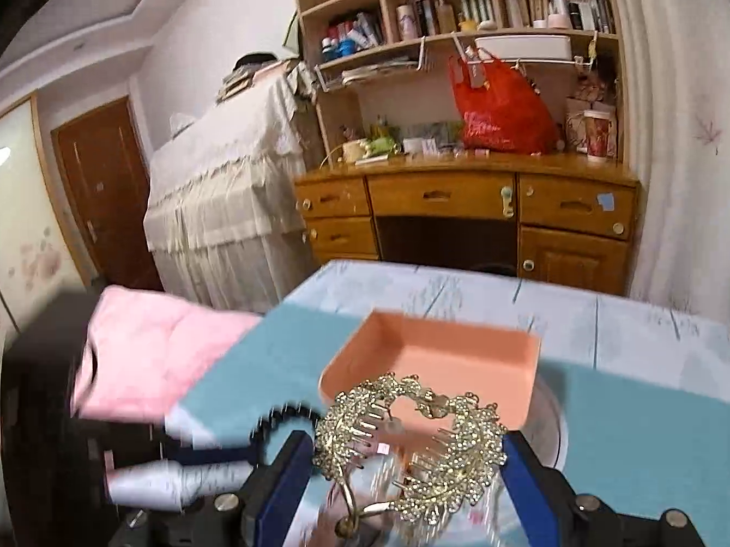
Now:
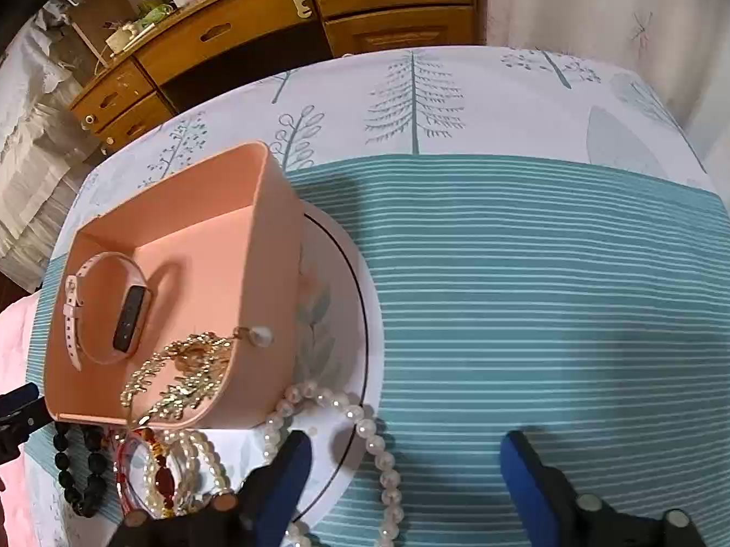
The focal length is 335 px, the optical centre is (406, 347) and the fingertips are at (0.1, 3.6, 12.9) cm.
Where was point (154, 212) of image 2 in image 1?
[437, 334]
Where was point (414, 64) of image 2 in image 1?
[597, 306]
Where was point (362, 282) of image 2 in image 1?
[562, 427]
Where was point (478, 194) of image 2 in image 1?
[622, 396]
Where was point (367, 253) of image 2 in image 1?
[566, 412]
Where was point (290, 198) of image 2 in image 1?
[536, 371]
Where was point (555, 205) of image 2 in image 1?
[658, 410]
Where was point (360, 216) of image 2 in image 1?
[564, 393]
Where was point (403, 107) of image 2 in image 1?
[590, 336]
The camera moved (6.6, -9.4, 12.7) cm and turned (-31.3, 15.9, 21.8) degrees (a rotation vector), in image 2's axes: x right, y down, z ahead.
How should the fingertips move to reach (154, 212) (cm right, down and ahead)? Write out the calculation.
Match in image 1: (437, 334)
Lens distortion: too large to triangulate
Estimated depth ≈ 14.9 cm
Right of the camera ≈ -15.5 cm
Down from the camera ≈ -8.3 cm
From the fingertips = (right, down, depth) − fingertips = (-15.5, -8.3, 14.9) − (0.1, 3.6, 12.9) = (-15.6, -11.9, 2.0) cm
Between the fingers? no
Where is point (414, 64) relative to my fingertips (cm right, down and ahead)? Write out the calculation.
Match in image 1: (597, 306)
Lens distortion: too large to triangulate
Estimated depth ≈ 19.0 cm
Right of the camera ≈ 0.6 cm
Down from the camera ≈ -22.1 cm
From the fingertips = (right, down, depth) − fingertips = (0.6, -22.1, 19.0) − (0.1, 3.6, 12.9) = (0.5, -25.7, 6.1) cm
Between the fingers? no
